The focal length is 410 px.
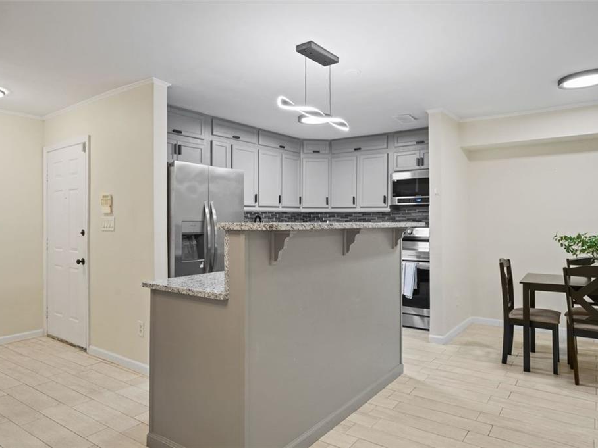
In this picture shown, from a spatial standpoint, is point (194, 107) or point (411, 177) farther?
point (411, 177)

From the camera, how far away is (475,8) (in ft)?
7.60

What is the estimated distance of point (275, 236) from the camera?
2105 mm

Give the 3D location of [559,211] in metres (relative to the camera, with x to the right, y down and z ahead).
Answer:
(3.00, -0.14, 4.67)

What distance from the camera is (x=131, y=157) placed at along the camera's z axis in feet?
12.1

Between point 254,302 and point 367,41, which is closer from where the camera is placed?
point 254,302

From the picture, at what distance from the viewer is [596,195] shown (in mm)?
4453

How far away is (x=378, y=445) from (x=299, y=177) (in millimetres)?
4240

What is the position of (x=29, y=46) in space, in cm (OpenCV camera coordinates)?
(-184, -122, 286)

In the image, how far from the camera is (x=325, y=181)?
241 inches

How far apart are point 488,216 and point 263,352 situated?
159 inches

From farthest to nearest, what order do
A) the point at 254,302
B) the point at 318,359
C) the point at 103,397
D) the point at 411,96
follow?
the point at 411,96
the point at 103,397
the point at 318,359
the point at 254,302

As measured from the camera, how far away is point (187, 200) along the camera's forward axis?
3.84 meters

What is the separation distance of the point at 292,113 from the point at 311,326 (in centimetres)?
286

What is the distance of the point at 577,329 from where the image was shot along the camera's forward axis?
3.19 metres

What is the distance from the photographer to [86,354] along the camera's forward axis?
415cm

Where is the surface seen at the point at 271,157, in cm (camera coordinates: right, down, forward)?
(-38, -90, 558)

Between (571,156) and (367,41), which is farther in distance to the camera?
(571,156)

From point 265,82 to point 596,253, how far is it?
334 cm

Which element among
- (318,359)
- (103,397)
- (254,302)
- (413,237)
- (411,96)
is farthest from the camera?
(413,237)

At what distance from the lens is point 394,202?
545 cm

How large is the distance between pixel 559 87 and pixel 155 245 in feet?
12.5

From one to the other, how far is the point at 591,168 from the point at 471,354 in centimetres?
249
